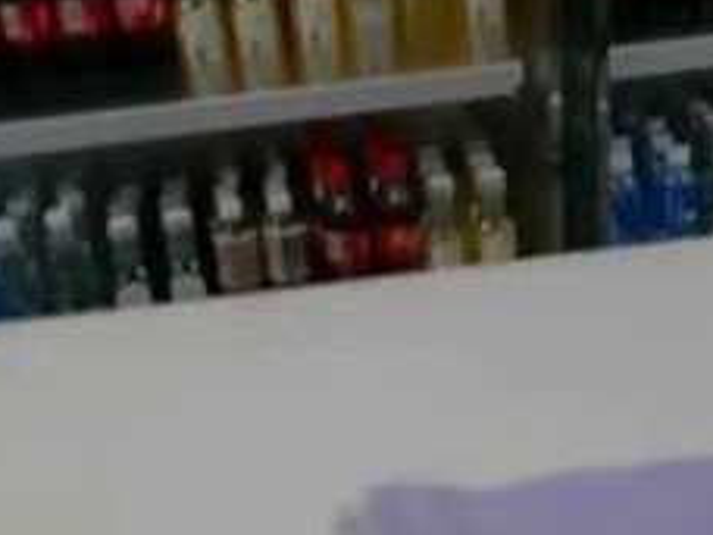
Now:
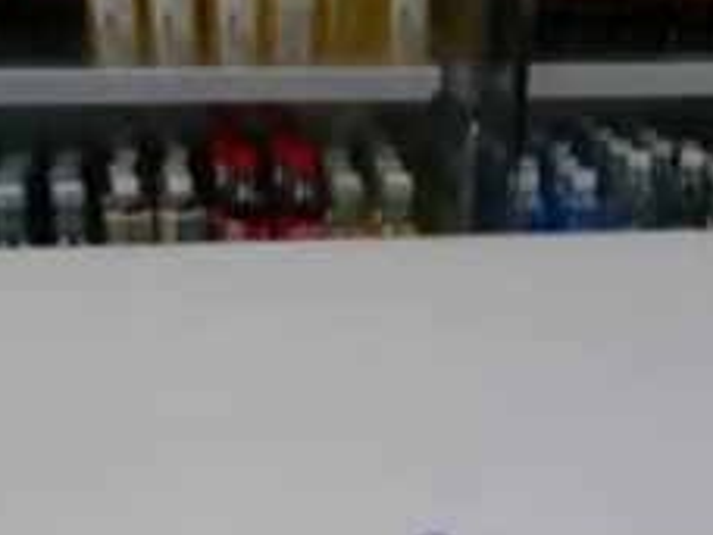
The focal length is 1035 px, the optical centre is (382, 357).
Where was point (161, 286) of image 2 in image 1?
[231, 340]
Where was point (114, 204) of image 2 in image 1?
[220, 227]
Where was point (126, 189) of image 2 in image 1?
[231, 211]
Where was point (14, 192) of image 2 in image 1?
[127, 224]
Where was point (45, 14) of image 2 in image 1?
[141, 54]
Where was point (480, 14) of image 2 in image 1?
[556, 2]
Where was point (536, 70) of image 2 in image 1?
[618, 52]
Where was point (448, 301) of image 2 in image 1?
[494, 333]
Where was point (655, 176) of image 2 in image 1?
out of view
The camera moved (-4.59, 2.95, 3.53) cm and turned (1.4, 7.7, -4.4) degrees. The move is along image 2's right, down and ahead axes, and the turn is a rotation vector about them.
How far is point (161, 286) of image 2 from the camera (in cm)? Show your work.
In image 1: (231, 340)
Lens distortion: small
Corrected for the turn = (231, 340) rotated by (-1.4, -7.7, 4.4) degrees = (86, 348)
Disparity in x = 86 - 161 = -75 px
Pixels from centre = 86 - 382 = -296 px
Depth = (focal length * move right - pixels from centre * move ahead) / disparity = (1035 * (-4.59) - (-296) * 3.53) / (-75) = (-4750.65 - (-1044.88)) / (-75) = -3705.77 / (-75) = 49.4 cm
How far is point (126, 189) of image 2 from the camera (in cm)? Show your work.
In image 1: (231, 211)
Lens distortion: small
Corrected for the turn = (231, 211) rotated by (-1.4, -7.7, 4.4) degrees = (97, 216)
Disparity in x = 97 - 126 = -29 px
Pixels from centre = 97 - 382 = -285 px
Depth = (focal length * move right - pixels from centre * move ahead) / disparity = (1035 * (-4.59) - (-285) * 3.53) / (-29) = (-4750.65 - (-1006.05)) / (-29) = -3744.6 / (-29) = 129.1 cm
